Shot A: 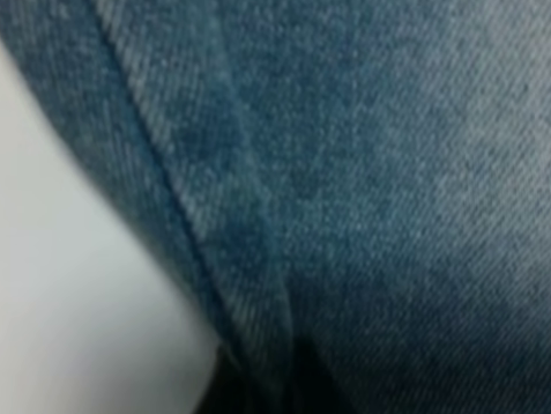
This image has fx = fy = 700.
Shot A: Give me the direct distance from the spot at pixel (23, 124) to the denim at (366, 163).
50 mm
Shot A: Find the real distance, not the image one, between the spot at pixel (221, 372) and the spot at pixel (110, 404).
25 mm
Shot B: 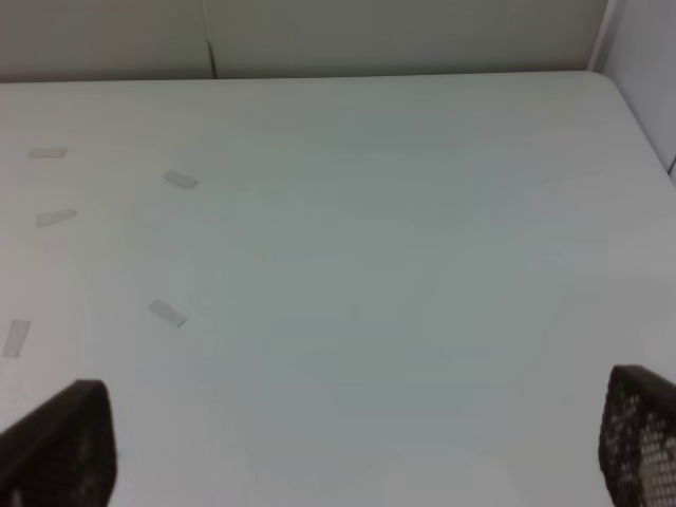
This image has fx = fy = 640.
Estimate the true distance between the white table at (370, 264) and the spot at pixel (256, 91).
253 mm
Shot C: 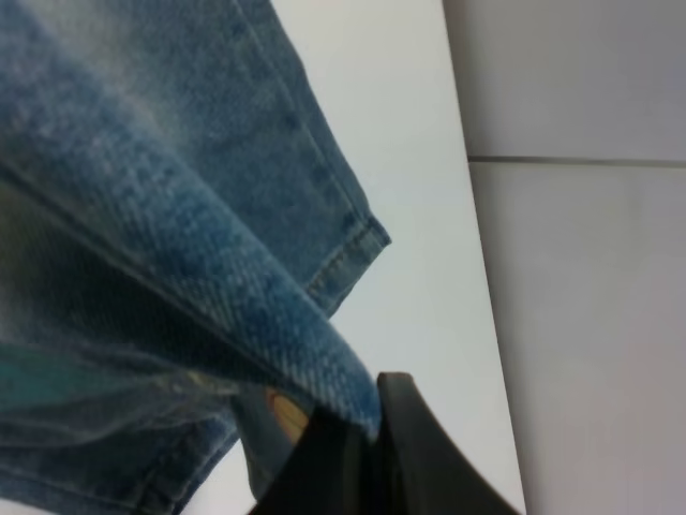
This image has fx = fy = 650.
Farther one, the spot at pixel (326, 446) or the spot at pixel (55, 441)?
the spot at pixel (55, 441)
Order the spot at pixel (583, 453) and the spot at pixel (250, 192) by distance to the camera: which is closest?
the spot at pixel (250, 192)
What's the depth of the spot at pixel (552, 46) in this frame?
330 mm
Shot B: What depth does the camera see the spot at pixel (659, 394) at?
102 mm
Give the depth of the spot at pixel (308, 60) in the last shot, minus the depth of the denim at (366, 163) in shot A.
193 mm
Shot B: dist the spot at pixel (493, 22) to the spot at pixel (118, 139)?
392 mm
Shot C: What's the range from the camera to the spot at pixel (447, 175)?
370 mm
